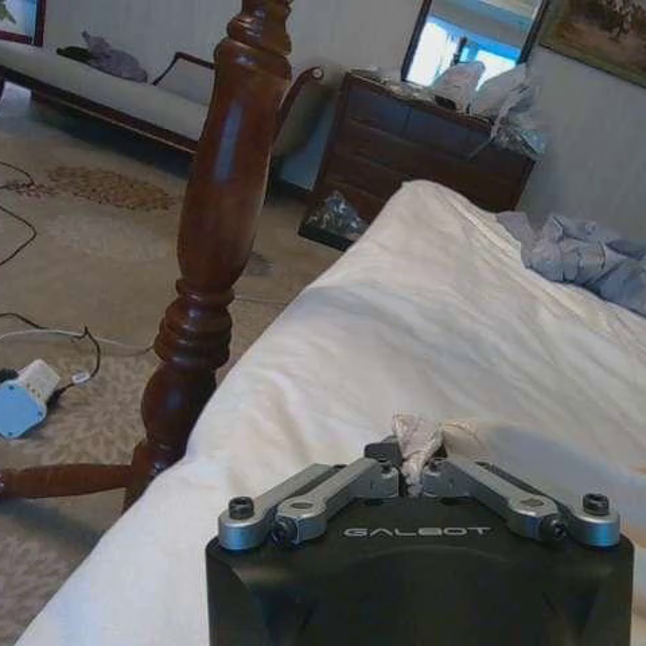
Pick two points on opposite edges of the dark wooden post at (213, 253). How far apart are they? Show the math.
Physical size ≈ 8.4 cm
Opposite edges: (180, 247), (247, 261)
Apparent size = sqrt((247 - 180)^2 + (261 - 247)^2) = 68 px
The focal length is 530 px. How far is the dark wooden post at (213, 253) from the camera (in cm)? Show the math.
Depth = focal length * physical size / apparent size = 530 * 8.4 / 68 = 65.5 cm
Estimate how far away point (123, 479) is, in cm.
88.1
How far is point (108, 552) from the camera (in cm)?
24.1
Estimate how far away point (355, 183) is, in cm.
312.7
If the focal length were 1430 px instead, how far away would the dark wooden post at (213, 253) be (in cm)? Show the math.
Depth = focal length * physical size / apparent size = 1430 * 8.4 / 68 = 176.6 cm
